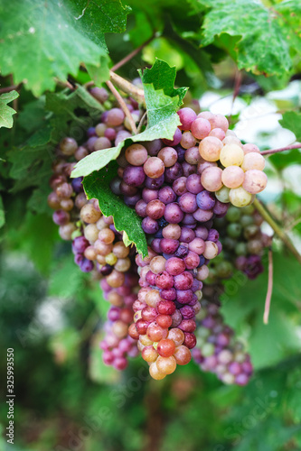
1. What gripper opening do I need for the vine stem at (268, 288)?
0.4 centimetres
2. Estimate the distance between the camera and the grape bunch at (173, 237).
38.7 centimetres
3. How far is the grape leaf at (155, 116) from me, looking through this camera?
38.6 centimetres
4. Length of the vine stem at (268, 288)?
7.0 centimetres
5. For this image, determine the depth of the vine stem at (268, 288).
51.9 centimetres
